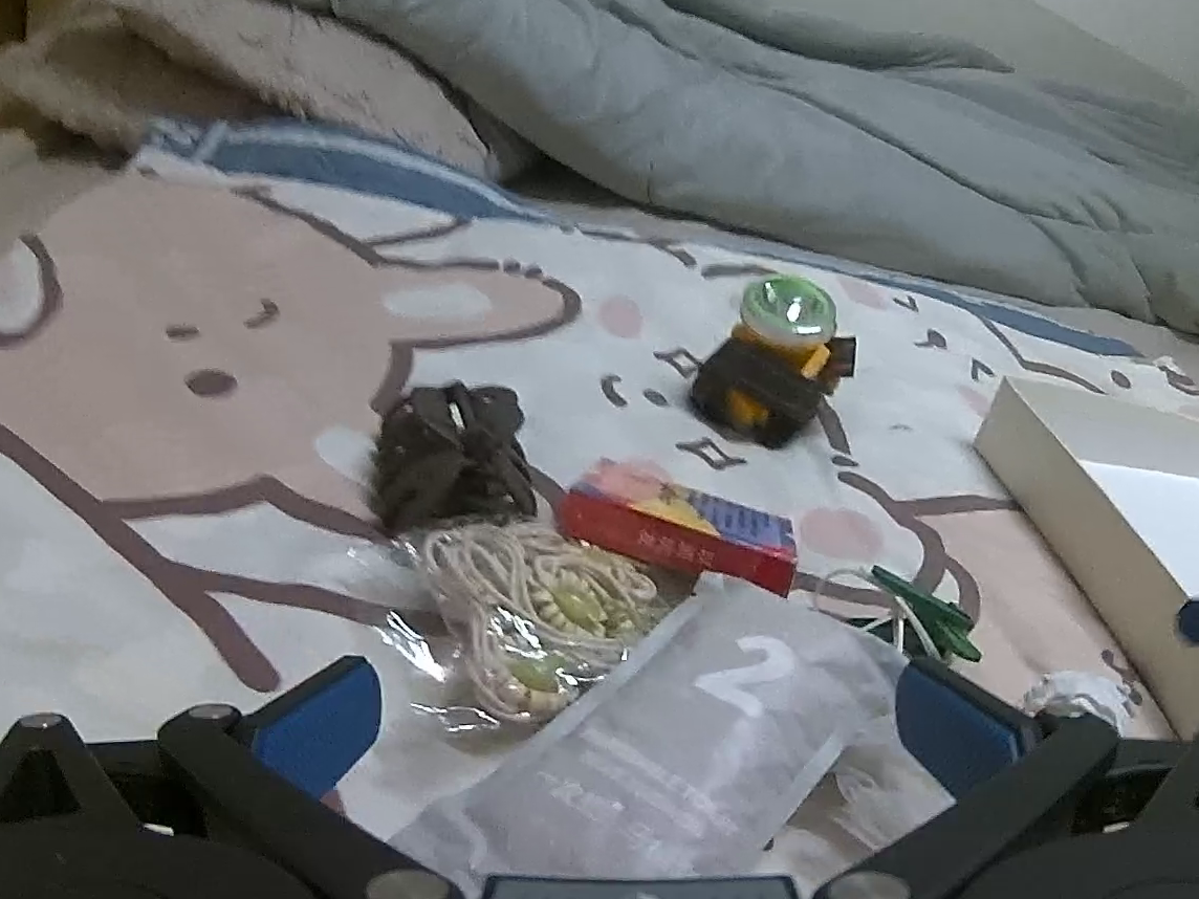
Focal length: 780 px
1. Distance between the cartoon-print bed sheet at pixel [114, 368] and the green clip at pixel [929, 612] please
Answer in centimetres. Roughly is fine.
About 37 centimetres.
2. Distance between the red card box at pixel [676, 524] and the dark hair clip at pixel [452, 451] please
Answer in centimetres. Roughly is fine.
About 9 centimetres.
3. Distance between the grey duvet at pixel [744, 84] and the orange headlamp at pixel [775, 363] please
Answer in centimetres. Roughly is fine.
About 52 centimetres.
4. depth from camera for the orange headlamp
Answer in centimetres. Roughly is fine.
Estimated at 40 centimetres.
